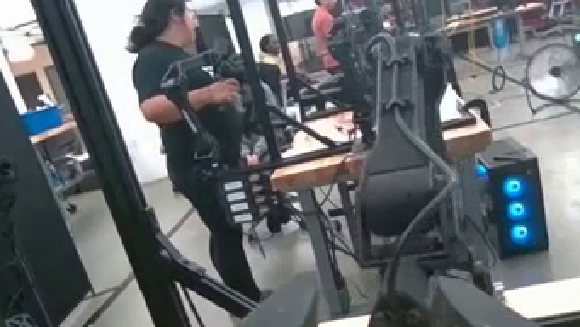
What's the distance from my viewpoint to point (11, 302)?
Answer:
0.75 metres
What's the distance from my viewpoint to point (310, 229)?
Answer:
2.10 metres
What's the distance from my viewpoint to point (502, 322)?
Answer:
0.08 metres
